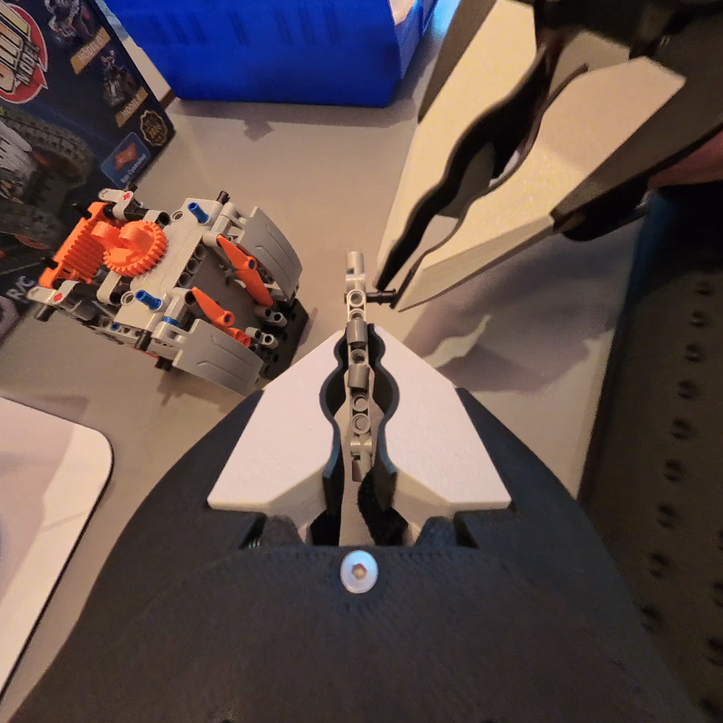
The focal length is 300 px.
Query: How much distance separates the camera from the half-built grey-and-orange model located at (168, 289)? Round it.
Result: 0.14 m.
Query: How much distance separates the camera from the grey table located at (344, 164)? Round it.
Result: 0.28 m.
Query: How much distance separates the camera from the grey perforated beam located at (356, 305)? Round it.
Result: 0.12 m.
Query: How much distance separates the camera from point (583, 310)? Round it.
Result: 0.20 m.
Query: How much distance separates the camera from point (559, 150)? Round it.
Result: 0.09 m.
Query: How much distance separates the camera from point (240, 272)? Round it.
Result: 0.16 m.
